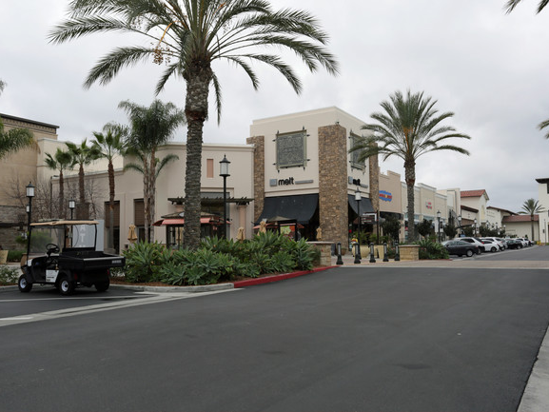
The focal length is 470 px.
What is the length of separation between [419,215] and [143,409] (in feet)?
189

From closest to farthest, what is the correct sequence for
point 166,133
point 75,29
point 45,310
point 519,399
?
point 519,399 < point 45,310 < point 75,29 < point 166,133

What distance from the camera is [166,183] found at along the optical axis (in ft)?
124

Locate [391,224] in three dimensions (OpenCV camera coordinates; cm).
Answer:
(955, 148, 3883)

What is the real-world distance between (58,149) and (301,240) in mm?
28578

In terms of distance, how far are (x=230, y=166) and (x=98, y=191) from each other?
12268 millimetres

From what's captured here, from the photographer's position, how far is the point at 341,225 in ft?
120

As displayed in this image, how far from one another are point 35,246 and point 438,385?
526 inches

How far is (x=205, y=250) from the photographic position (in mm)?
14703

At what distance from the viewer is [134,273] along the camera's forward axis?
14.5m

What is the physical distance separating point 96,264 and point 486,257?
2911 cm

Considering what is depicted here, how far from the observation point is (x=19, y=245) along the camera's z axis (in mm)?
39764

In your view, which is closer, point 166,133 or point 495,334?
point 495,334

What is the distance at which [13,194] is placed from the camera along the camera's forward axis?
40349 millimetres

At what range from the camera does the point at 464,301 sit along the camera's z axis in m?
10.3

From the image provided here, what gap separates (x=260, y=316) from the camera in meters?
8.49

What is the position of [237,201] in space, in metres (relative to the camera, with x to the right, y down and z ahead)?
(-3.00, -0.38, 38.31)

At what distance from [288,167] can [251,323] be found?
1255 inches

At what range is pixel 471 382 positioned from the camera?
15.6 ft

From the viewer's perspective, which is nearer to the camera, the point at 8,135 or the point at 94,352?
the point at 94,352

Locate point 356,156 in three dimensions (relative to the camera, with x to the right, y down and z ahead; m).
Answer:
(6.87, -4.15, 39.92)

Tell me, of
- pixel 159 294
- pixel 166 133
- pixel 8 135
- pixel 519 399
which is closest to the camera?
pixel 519 399

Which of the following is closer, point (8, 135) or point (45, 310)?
point (45, 310)
